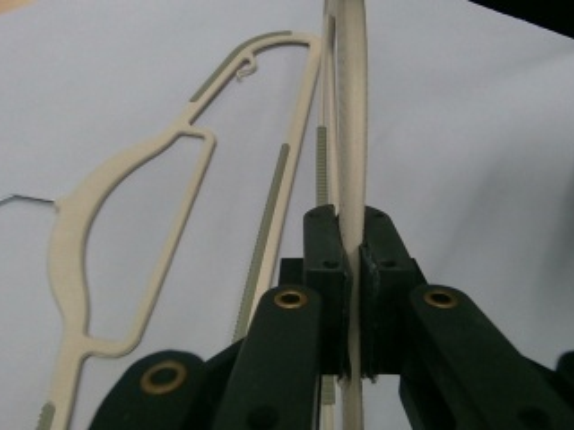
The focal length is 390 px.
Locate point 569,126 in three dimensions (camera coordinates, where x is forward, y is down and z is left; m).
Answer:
(0.291, -0.069, -0.220)

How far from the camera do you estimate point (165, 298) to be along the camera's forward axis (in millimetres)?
205

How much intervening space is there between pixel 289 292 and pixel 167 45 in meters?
0.32

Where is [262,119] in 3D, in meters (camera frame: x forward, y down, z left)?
(0.284, -0.070, 0.017)

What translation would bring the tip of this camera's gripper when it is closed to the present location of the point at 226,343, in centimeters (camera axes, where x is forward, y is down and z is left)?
(8.0, 5.6, 4.4)

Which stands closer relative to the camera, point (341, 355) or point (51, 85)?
point (341, 355)

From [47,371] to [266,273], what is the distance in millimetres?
111

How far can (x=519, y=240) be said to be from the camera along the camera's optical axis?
0.757 ft

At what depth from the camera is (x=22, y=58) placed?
314mm

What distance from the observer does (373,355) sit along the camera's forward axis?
0.259ft

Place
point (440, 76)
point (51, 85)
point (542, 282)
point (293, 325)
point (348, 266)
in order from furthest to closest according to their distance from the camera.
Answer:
point (440, 76)
point (51, 85)
point (542, 282)
point (348, 266)
point (293, 325)

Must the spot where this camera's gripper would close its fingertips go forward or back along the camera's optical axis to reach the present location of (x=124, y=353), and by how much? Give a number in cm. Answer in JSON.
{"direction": "forward", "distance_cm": 7.5}

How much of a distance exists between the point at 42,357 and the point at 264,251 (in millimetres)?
117

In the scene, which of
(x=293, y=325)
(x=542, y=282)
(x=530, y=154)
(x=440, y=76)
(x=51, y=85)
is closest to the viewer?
(x=293, y=325)

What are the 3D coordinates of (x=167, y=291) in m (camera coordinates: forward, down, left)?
(0.208, 0.040, 0.063)

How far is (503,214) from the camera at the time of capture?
0.793ft

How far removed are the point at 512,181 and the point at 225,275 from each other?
0.20m

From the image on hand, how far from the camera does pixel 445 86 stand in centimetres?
31.3

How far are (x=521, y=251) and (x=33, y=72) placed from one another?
0.37m

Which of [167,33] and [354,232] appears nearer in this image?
[354,232]

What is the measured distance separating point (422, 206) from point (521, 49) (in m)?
0.23

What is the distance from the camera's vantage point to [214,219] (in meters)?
0.23

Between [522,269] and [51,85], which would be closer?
[522,269]

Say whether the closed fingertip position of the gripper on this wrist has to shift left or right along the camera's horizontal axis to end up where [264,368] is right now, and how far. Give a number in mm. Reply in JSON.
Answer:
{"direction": "left", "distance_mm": 18}

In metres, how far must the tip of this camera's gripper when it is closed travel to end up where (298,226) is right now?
0.12

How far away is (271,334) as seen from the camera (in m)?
0.06

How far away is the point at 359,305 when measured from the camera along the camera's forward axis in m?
0.09
